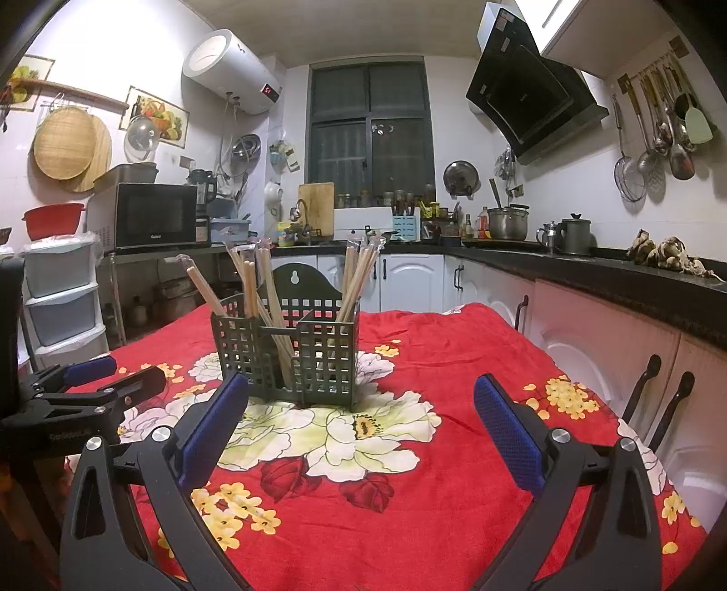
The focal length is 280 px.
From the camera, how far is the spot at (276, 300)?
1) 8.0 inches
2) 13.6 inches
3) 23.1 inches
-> 2)
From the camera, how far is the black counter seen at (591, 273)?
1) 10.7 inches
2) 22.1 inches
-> 1)
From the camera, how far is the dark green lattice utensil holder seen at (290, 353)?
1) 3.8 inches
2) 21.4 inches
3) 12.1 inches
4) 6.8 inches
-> 3)
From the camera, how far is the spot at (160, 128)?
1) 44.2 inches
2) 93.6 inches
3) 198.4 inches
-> 1)
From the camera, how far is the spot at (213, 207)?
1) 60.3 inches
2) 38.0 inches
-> 1)
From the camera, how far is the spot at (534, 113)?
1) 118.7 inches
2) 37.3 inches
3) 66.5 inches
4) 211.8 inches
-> 2)
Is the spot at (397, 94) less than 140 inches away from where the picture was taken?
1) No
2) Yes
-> 2)
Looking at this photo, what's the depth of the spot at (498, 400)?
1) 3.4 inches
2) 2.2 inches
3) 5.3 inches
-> 1)
